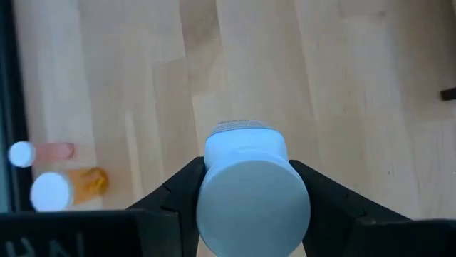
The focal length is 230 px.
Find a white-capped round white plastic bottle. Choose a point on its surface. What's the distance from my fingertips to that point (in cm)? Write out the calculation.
Where the fingertips would meet: at (251, 171), depth ≈ 11.0 cm
White-capped round white plastic bottle: at (254, 205), depth ≈ 7.7 cm
Forward = object depth - fingertip depth = 7.7 - 11.0 = -3.3 cm
Right of the fingertips ≈ -0.2 cm
Down from the fingertips ≈ 0.6 cm
Straight-line distance = sqrt(forward^2 + right^2 + down^2) = sqrt((-3.3)^2 + (-0.2)^2 + 0.6^2) = 3.4 cm
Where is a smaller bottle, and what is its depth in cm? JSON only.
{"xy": [26, 153], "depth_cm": 24.9}
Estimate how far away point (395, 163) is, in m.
0.251
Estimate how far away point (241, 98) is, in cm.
27.8
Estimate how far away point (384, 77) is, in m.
0.255
